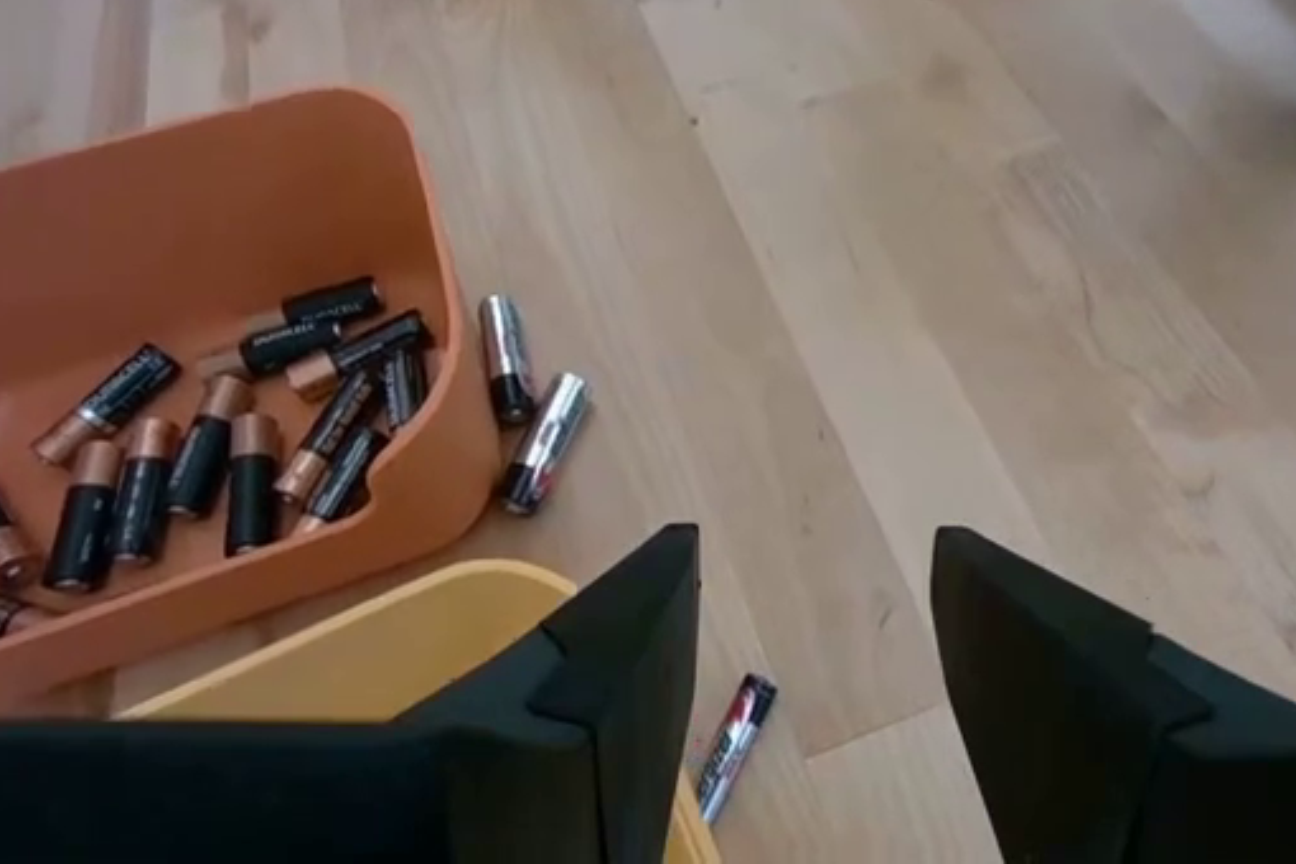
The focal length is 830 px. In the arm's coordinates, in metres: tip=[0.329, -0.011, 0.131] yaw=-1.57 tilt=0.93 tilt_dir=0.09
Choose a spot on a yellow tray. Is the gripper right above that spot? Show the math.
Yellow tray: at (346, 672)
Where the gripper would land: (840, 744)
Error right in the image ~ -0.106 m
Error up in the image ~ 0.003 m
Image right, in the arm's axes = (cos(yaw), sin(yaw)) = (cos(-1.57), sin(-1.57)) = (0.001, -1.000)
Image up, in the arm's axes = (-sin(yaw), cos(yaw)) = (1.000, 0.001)
Move = error right * image right + error up * image up = -0.106 * (0.001, -1.000) + 0.003 * (1.000, 0.001) = (0.003, 0.106) m
Target = tip + move = (0.329, -0.011) + (0.003, 0.106) = (0.332, 0.095) m
Distance to move = sqrt(0.003**2 + 0.106**2) = 0.106 m
Lined up (within 0.02 m)? 0.106 >= 0.02, so no
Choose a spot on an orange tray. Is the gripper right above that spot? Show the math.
Orange tray: at (138, 240)
Where the gripper would land: (840, 744)
Error right in the image ~ -0.226 m
Error up in the image ~ 0.150 m
Image right, in the arm's axes = (cos(yaw), sin(yaw)) = (cos(-1.57), sin(-1.57)) = (0.001, -1.000)
Image up, in the arm's axes = (-sin(yaw), cos(yaw)) = (1.000, 0.001)
Move = error right * image right + error up * image up = -0.226 * (0.001, -1.000) + 0.150 * (1.000, 0.001) = (0.150, 0.226) m
Target = tip + move = (0.329, -0.011) + (0.150, 0.226) = (0.479, 0.215) m
Distance to move = sqrt(0.150**2 + 0.226**2) = 0.271 m
Lined up (within 0.02 m)? 0.271 >= 0.02, so no
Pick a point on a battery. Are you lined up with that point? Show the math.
Battery: at (527, 479)
Where the gripper would land: (840, 744)
Error right in the image ~ -0.096 m
Error up in the image ~ 0.079 m
Image right, in the arm's axes = (cos(yaw), sin(yaw)) = (cos(-1.57), sin(-1.57)) = (0.001, -1.000)
Image up, in the arm's axes = (-sin(yaw), cos(yaw)) = (1.000, 0.001)
Move = error right * image right + error up * image up = -0.096 * (0.001, -1.000) + 0.079 * (1.000, 0.001) = (0.079, 0.096) m
Target = tip + move = (0.329, -0.011) + (0.079, 0.096) = (0.408, 0.085) m
Distance to move = sqrt(0.079**2 + 0.096**2) = 0.124 m
Lined up (within 0.02 m)? 0.124 >= 0.02, so no
